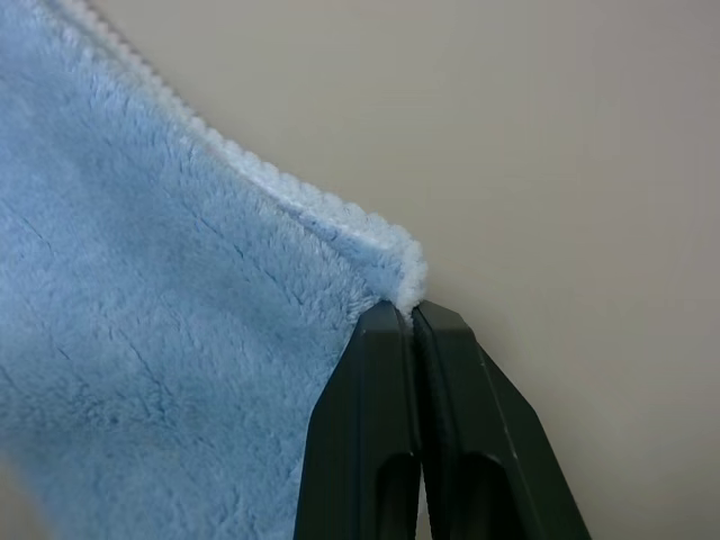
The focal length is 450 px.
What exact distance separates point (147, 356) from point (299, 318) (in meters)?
0.035

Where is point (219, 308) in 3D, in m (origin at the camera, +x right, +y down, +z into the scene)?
(-0.030, 0.009, 0.099)

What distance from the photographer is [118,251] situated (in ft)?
0.341

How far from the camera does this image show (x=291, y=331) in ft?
0.313

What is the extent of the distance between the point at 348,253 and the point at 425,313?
0.022 meters

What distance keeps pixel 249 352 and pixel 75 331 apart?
1.56 inches

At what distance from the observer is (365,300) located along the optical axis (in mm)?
90

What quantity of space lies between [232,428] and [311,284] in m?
0.035

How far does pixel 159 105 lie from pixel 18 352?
0.065m

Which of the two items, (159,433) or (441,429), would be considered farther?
(159,433)

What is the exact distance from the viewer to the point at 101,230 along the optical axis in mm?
105

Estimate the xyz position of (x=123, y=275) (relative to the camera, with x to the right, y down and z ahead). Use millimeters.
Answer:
(-54, 1, 103)

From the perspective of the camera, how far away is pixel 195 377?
0.096 meters

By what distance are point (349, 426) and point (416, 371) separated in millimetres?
17

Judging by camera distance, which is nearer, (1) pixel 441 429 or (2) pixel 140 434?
(1) pixel 441 429

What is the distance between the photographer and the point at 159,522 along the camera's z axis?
3.51 inches

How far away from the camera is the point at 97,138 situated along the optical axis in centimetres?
10.7

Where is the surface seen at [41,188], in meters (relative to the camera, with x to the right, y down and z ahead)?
(-0.076, -0.020, 0.107)

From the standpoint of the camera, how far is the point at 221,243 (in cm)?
9.9

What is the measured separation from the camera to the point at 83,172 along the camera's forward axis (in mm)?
107
